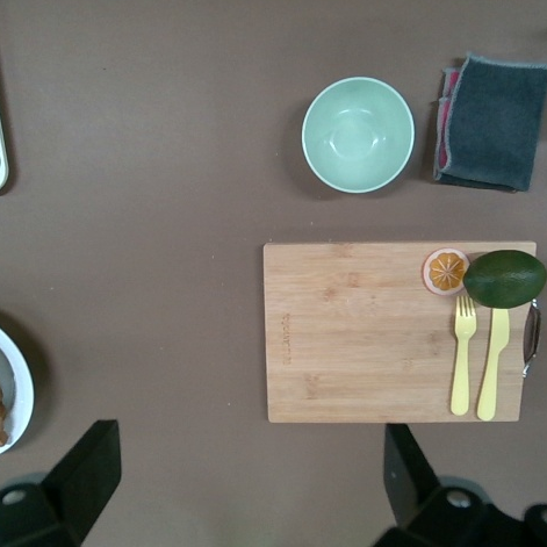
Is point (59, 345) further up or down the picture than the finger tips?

Up.

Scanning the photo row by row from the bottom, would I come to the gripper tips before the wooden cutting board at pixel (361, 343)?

Yes.

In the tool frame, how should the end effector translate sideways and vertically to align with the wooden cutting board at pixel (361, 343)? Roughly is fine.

Right: 4 inches, down: 3 inches.

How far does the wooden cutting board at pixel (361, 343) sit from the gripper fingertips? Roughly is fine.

About 17 inches.

